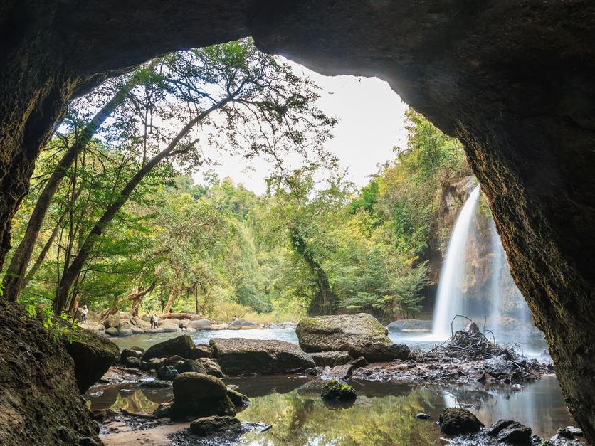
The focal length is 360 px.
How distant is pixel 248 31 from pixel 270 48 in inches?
17.7

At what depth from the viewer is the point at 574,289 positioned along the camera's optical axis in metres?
3.27

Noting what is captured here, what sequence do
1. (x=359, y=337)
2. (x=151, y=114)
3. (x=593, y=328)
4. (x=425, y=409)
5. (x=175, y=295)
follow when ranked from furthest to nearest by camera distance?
(x=175, y=295), (x=359, y=337), (x=151, y=114), (x=425, y=409), (x=593, y=328)

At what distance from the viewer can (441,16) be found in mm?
3586

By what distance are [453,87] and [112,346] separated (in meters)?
6.15

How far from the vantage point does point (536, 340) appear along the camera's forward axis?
556 inches

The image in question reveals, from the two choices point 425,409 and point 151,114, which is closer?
point 425,409

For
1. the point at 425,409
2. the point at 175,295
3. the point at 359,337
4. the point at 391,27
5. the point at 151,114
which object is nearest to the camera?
the point at 391,27

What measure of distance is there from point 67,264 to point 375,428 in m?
5.69

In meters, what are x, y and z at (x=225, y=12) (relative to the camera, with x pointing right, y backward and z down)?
(-0.83, -4.17, -2.45)

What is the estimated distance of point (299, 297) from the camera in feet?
88.6

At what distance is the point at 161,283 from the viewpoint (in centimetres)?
2299

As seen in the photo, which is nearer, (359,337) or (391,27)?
(391,27)

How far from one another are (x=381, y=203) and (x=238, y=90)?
70.8ft

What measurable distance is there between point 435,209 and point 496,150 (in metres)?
20.9

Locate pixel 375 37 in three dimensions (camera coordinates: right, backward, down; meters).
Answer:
(0.86, -3.99, -2.06)

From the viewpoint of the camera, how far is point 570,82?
3.10m

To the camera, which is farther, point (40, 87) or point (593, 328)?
point (40, 87)

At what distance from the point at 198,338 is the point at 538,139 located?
1738 centimetres

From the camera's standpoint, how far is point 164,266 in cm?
2021

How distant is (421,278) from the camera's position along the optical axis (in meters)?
23.0

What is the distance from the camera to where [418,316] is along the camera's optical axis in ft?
78.5

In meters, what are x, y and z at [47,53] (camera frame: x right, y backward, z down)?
(-2.72, -3.86, -1.84)
